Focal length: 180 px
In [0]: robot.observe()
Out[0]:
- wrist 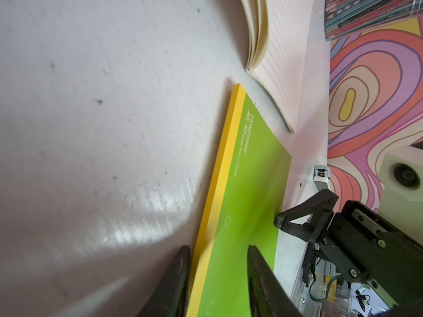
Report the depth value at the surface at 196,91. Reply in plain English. The surface at 196,91 sits 9.2 cm from the camera.
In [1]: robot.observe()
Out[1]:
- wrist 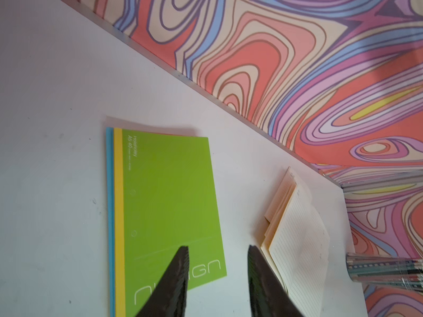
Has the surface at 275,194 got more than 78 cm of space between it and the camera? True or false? false
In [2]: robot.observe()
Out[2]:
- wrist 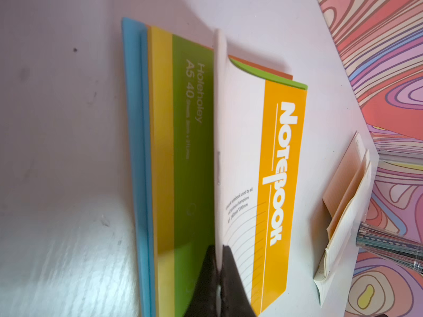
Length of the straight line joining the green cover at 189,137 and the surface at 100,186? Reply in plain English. As the crow flies, the green cover at 189,137 to the surface at 100,186 is 5.1 cm.
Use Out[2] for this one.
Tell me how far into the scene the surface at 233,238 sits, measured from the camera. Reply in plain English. In camera coordinates, the surface at 233,238 has a depth of 12.8 cm.
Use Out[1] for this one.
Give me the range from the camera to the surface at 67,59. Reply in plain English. From the lens, the surface at 67,59 is about 24.8 cm away.
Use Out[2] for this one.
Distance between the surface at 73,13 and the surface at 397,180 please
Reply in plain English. The surface at 73,13 and the surface at 397,180 sit about 98.6 cm from each other.
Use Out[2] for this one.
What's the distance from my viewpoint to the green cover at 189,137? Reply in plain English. From the look of it, the green cover at 189,137 is 9.3 cm from the camera.
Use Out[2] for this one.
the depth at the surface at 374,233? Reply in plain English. The distance between the lens and the surface at 374,233 is 55.5 cm.
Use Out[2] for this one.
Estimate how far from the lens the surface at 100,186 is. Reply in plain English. From the look of it, the surface at 100,186 is 9.2 cm from the camera.
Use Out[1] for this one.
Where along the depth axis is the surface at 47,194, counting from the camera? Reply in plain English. The surface at 47,194 appears at a camera distance of 20.1 cm.
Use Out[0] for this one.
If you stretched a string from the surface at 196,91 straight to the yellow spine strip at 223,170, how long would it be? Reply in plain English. The 3D distance between the surface at 196,91 and the yellow spine strip at 223,170 comes to 4.5 cm.
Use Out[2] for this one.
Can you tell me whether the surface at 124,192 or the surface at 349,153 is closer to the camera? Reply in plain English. Between the surface at 349,153 and the surface at 124,192, the nearer to the camera turns out to be the surface at 124,192.
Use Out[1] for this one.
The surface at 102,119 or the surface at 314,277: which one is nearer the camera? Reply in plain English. In the comparison between the surface at 102,119 and the surface at 314,277, the closer to the camera is the surface at 102,119.
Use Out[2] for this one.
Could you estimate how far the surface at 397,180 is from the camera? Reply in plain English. Measured from the camera, the surface at 397,180 is 66.4 cm away.
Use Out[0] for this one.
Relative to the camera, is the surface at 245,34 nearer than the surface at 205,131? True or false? false
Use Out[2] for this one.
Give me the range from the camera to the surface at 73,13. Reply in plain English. The camera is separated from the surface at 73,13 by 7.6 cm.
